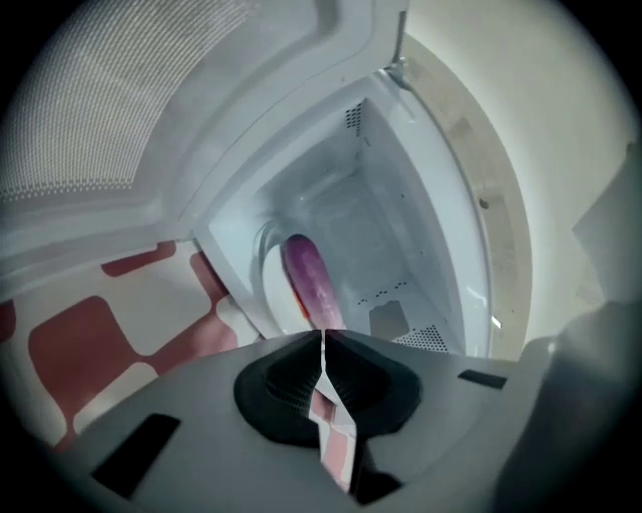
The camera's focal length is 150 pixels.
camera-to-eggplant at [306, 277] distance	0.165 m
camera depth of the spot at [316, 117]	0.082 m
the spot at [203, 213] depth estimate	0.118 m
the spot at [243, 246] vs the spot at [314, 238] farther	the spot at [314, 238]
